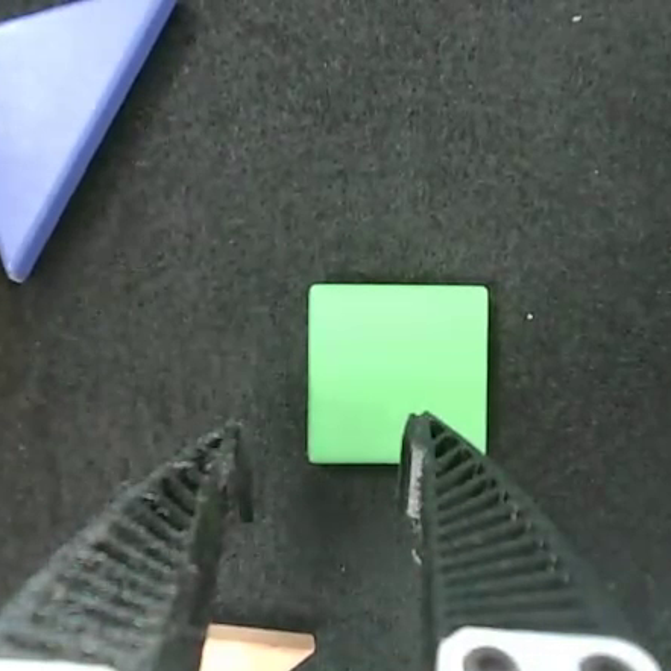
Operator: Which half of the photo, right or left, would you crop off to keep the blue triangle at (38, 82)?
Robot: right
Operator: To bring the blue triangle at (38, 82) into the middle of the view after focusing on the green square at (396, 352), should I tell the operator to pan left or right?
Robot: left
Operator: If I want to set a napkin beside the green square at (396, 352) on the side facing the tan triangle at (245, 659), which side of the green square at (396, 352) is that in the image, left or right?
Robot: left
Operator: Turn the image a quarter turn anticlockwise: which of the tan triangle at (245, 659) or the green square at (396, 352) is then nearer the left-hand edge?
Robot: the green square
